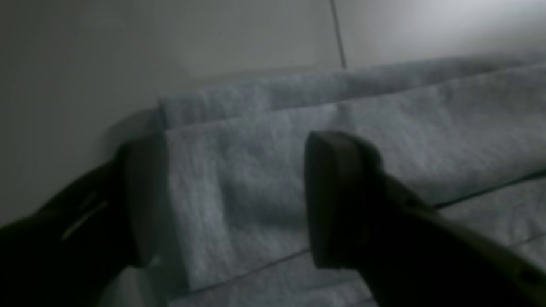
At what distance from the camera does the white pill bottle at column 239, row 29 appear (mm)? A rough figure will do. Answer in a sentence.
I don't see the white pill bottle anywhere in the frame.
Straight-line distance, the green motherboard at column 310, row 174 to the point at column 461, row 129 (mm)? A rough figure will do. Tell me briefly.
I don't see any green motherboard in this image.
What's the straight distance from the point at column 218, row 86 over to the point at column 371, row 48 (mm)? A rough figure will do. Tell me briefly.
Roughly 96 mm.
